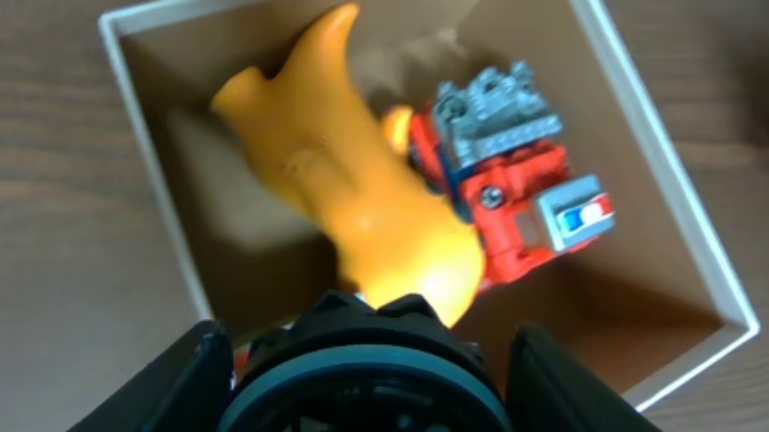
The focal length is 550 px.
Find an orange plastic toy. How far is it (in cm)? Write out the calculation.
Pixel: (323, 157)
Edge pixels: (287, 62), (457, 316)
Apparent span = sqrt((457 - 287)**2 + (316 - 62)**2) = 306 px
Real span ~ 12.5 cm
Distance = focal length * real span / apparent span = 550 * 12.5 / 306 = 22.5 cm
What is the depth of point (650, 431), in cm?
5.9
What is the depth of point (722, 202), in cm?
34.5
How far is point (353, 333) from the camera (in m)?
0.080
